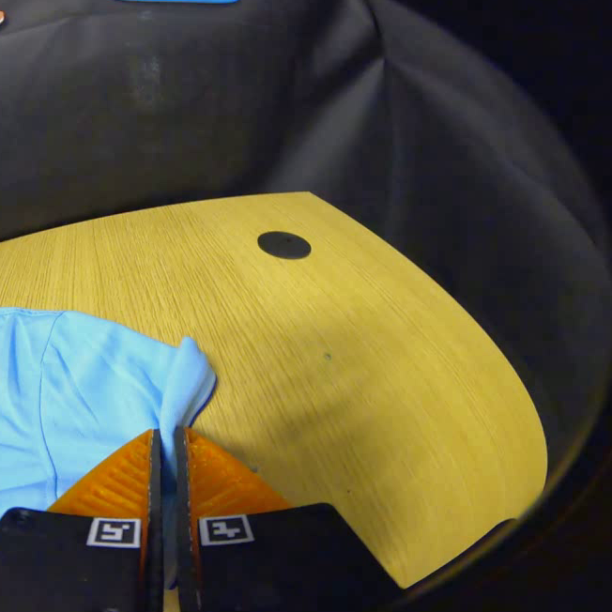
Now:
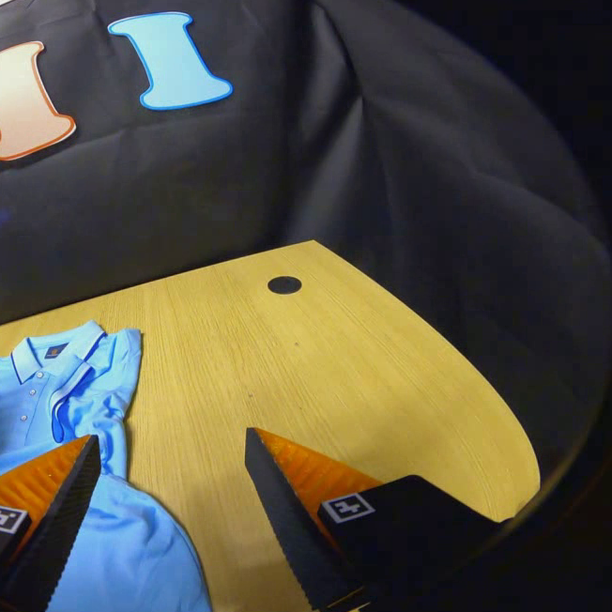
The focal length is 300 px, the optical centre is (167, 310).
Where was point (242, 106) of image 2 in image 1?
[247, 17]
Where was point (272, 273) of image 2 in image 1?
[263, 226]
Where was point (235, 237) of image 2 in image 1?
[201, 174]
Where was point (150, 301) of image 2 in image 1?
[63, 252]
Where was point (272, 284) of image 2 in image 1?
[265, 242]
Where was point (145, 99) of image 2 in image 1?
out of view
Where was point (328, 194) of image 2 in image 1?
[331, 144]
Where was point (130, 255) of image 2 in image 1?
[40, 186]
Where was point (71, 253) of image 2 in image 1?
out of view
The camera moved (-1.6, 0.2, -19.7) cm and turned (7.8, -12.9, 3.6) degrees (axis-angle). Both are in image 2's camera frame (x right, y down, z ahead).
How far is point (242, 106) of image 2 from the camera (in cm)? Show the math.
Match in image 1: (247, 17)
Lens distortion: too large to triangulate
Depth by eye ≈ 41.1 cm
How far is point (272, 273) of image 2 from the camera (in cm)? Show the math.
Match in image 1: (263, 226)
Lens distortion: too large to triangulate
Depth by eye ≈ 49.5 cm
